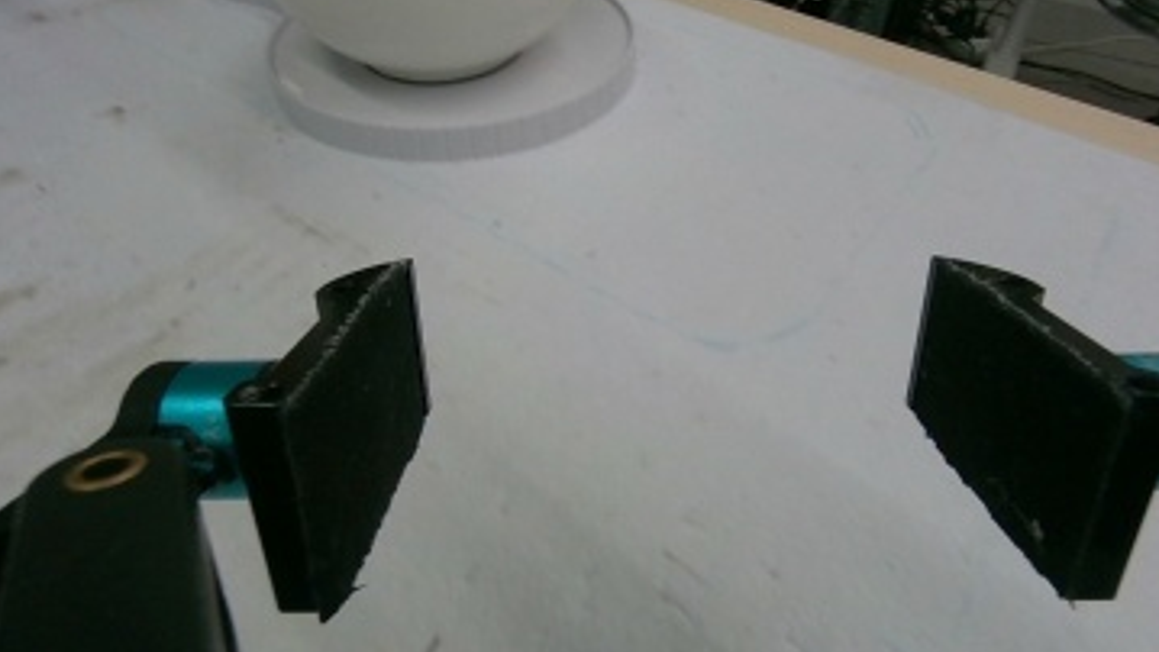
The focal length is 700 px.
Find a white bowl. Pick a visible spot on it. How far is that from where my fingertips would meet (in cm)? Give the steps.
Where the fingertips would meet: pixel (668, 382), depth ~ 11.2 cm
White bowl: pixel (430, 14), depth ~ 25.4 cm
Ahead = object depth - fingertip depth = 25.4 - 11.2 = 14.2 cm
Right of the fingertips ~ -7.5 cm
Down from the fingertips ~ -12.5 cm
Total distance = sqrt(ahead**2 + right**2 + down**2) = sqrt(14.2**2 + (-7.5)**2 + (-12.5)**2) = 20.4 cm
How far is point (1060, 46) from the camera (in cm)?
168.5
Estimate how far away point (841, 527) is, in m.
0.18
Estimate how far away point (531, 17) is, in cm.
27.5
